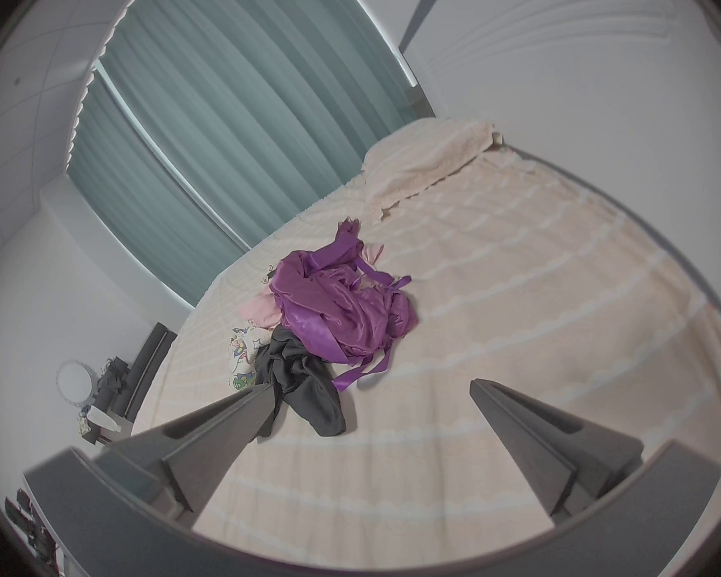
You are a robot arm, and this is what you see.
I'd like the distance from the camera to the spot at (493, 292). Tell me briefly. The spot at (493, 292) has a depth from the camera of 25.5cm.
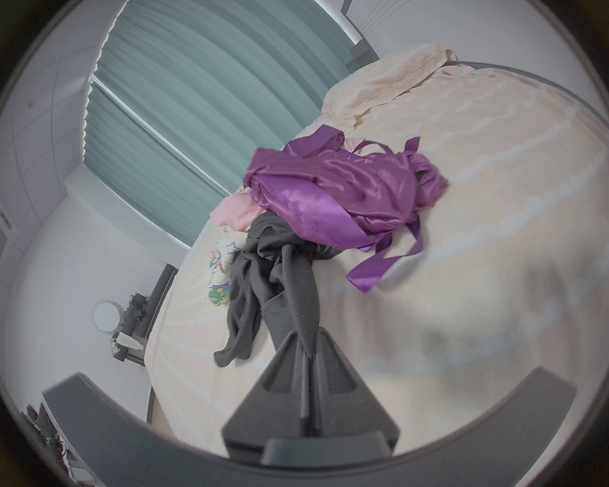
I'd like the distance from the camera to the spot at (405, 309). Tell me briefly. The spot at (405, 309) has a depth from the camera of 10.9cm.
